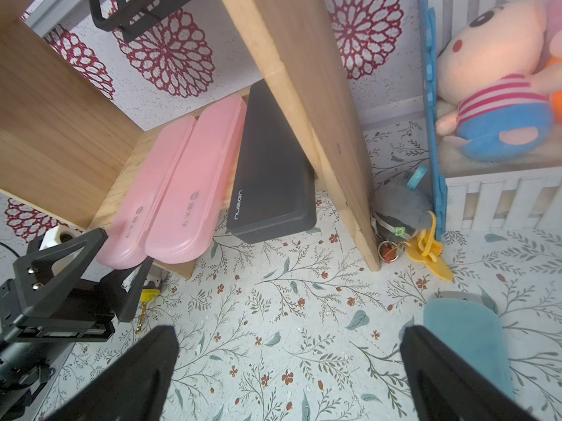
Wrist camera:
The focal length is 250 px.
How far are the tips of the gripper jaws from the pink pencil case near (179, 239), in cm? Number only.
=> 16.3
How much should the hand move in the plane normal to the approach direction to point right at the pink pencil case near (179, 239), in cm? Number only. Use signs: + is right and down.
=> -10.2, 4.1
